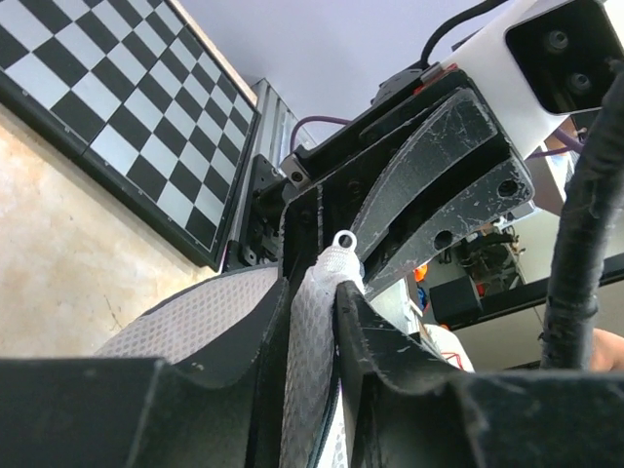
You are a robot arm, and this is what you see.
depth of the surface at (416, 262) (cm) = 17.9
the surface at (417, 107) z distance from camera (cm) = 17.6
depth of the surface at (369, 98) (cm) = 78.8
deeper of the surface at (517, 152) and the surface at (381, 20) = surface at (381, 20)
proximity winner the surface at (488, 331) vs the surface at (348, 339) = surface at (348, 339)
the surface at (381, 20) ↔ the surface at (417, 107) distance (cm) = 59.5
